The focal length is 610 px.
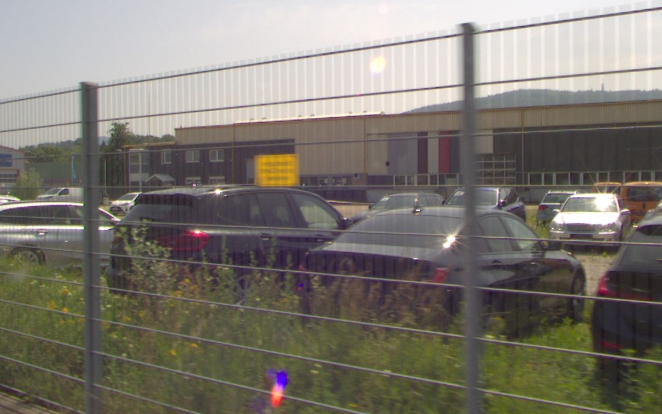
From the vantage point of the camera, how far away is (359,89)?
8.78 feet

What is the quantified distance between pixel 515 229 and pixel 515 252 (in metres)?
0.08

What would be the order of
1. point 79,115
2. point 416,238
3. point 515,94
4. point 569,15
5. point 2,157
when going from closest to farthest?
1. point 569,15
2. point 515,94
3. point 416,238
4. point 79,115
5. point 2,157

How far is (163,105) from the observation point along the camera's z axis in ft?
11.1

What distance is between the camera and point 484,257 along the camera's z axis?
2.50 m

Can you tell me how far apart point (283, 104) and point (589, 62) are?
1378 mm

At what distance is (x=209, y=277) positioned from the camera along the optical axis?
5.42 metres

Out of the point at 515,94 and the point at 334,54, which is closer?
the point at 515,94

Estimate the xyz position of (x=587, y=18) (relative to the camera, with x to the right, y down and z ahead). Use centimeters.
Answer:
(93, -65, 219)

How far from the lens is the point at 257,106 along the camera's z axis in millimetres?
3050

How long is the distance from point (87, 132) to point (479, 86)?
2508 mm

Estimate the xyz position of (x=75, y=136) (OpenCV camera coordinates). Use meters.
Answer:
(-1.60, -0.43, 3.79)

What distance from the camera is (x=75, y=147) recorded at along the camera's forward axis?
3.83m

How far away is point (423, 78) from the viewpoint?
2496mm

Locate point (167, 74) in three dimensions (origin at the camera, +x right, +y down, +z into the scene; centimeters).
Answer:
(-91, -71, 336)

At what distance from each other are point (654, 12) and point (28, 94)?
12.4 ft

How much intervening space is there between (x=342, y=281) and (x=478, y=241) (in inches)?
121

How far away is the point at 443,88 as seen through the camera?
2.50 meters

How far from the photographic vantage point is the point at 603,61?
219 cm

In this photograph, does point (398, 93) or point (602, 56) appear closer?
point (602, 56)

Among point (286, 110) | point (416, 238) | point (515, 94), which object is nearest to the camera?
point (515, 94)

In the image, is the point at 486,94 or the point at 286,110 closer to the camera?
the point at 486,94

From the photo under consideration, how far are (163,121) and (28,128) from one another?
1.37 metres
